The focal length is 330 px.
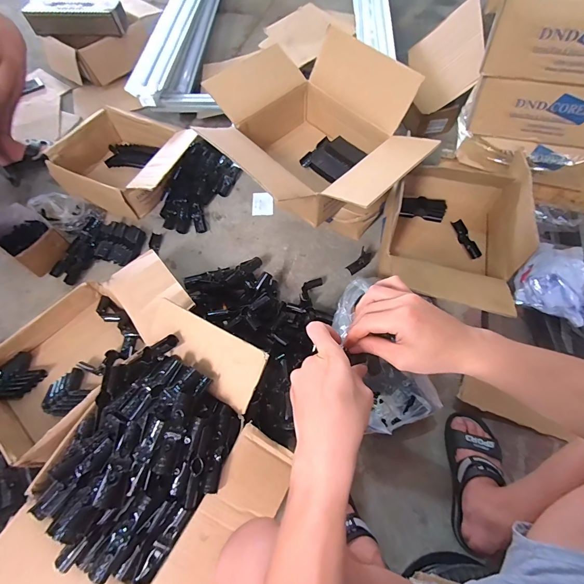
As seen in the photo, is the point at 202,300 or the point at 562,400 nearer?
the point at 562,400

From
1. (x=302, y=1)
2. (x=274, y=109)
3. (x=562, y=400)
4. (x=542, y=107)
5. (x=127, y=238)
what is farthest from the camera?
(x=302, y=1)

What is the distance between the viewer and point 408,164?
0.728 meters

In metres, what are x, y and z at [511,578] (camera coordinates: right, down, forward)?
(0.302, 0.394, 0.456)

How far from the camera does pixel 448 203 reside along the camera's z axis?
963 millimetres

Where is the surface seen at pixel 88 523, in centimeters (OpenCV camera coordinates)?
(-32.1, 36.5, 52.2)

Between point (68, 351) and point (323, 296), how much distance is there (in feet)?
2.198

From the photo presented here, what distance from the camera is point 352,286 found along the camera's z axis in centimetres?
79.8

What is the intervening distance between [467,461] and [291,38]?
4.818ft

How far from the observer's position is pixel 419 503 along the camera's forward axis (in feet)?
2.227

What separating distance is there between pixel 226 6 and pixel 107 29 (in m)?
0.653

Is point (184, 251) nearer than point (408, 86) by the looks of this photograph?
No

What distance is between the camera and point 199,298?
87.4 centimetres

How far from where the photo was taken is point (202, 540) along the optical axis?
57.1 cm

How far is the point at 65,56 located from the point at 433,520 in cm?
196.7

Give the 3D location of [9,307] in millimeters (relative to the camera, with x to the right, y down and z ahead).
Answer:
(-799, 45, 936)

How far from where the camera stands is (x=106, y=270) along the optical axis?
986mm

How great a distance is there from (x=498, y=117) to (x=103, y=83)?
1.489m

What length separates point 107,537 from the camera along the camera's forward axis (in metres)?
0.538

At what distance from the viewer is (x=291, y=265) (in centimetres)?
97.0

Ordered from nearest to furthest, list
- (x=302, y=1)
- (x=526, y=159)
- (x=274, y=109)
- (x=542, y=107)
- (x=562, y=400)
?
(x=562, y=400)
(x=542, y=107)
(x=526, y=159)
(x=274, y=109)
(x=302, y=1)

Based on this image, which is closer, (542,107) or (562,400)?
(562,400)

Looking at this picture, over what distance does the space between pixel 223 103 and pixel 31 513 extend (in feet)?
3.089
